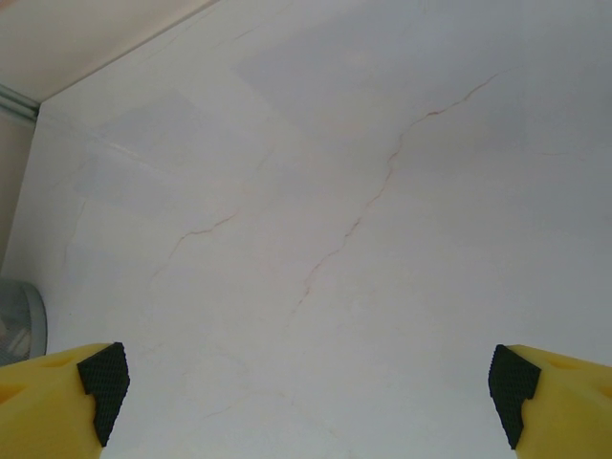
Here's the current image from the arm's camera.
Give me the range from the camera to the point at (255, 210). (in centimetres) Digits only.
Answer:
33.5
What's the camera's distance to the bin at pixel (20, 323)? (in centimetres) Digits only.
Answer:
45.4
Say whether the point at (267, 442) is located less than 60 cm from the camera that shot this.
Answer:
yep
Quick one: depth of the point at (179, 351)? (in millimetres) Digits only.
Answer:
341
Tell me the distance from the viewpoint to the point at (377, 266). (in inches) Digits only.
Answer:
10.4
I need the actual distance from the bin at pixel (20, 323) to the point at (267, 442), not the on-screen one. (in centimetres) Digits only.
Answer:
36.9
